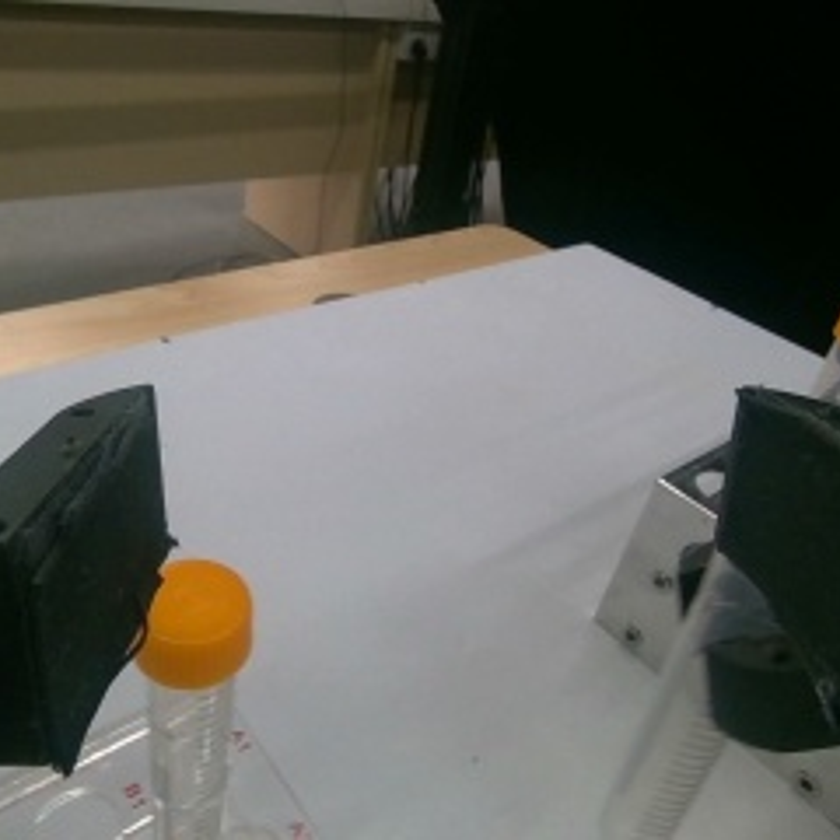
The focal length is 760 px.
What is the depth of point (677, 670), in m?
0.150
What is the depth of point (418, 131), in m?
1.879
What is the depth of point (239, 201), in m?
2.568
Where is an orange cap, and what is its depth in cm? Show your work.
Pixel: (197, 645)
Edges: (194, 561), (194, 687)
Span in pixels = 687 - 561 = 126 px
Physical span ~ 2.2 cm
Distance = focal length * physical span / span in pixels = 760 * 2.2 / 126 = 13.3 cm
